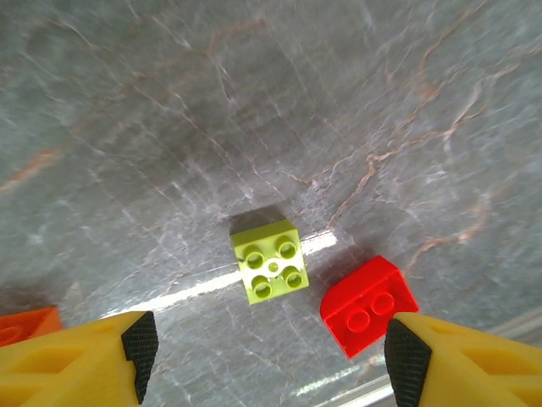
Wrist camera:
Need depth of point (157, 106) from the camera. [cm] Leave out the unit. 15.1
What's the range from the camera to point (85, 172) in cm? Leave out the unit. 15.1
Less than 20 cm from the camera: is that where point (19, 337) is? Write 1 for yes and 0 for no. 1
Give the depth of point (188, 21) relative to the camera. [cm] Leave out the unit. 14.6
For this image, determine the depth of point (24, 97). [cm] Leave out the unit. 13.9
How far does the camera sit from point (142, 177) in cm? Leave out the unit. 15.6
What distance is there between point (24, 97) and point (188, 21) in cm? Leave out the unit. 7.7
